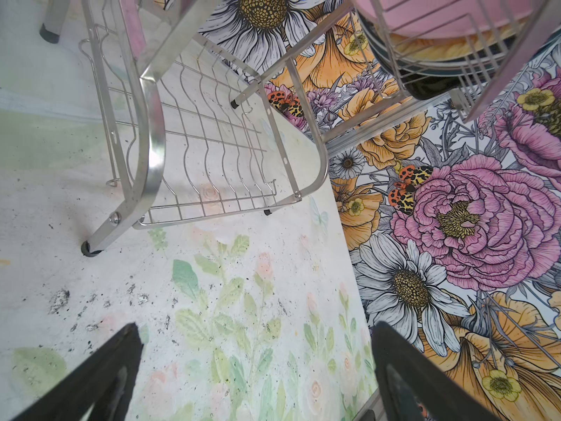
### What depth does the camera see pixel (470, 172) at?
~72.9 cm

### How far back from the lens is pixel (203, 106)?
~41.5 cm

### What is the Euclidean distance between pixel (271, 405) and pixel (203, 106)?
~45.7 cm

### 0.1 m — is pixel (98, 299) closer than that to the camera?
no

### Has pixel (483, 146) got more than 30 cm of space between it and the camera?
yes

